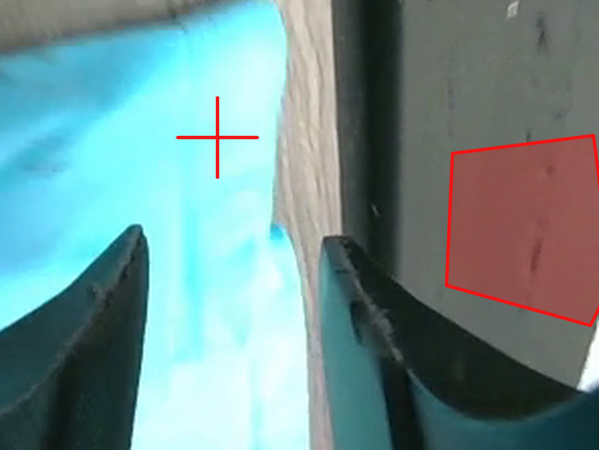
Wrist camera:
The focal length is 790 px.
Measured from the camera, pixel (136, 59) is 16 centimetres away.
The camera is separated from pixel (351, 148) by 23 centimetres.
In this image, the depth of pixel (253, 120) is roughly 19 centimetres.
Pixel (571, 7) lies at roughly 23 centimetres from the camera.
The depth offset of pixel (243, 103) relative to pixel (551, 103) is -7 centimetres.
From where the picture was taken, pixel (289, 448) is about 29 centimetres away.
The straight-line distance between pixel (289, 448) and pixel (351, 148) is 12 centimetres.
